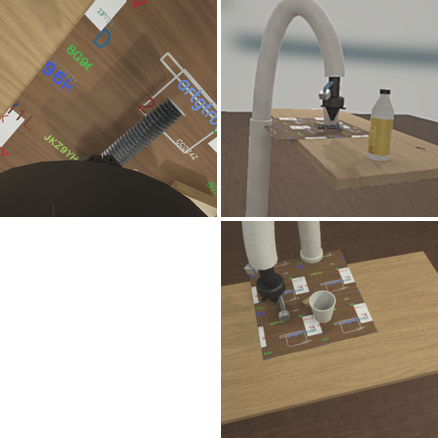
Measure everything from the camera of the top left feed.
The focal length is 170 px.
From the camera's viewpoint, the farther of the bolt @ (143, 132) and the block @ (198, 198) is the block.
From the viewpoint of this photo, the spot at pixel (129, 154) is 13.0cm away.
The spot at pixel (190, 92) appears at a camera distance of 13.6cm.
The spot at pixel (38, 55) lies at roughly 13.9cm from the camera.
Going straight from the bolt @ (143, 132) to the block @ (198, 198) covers 9.6cm.
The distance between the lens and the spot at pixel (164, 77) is 13.4cm.
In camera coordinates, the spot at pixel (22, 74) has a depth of 14.5cm.
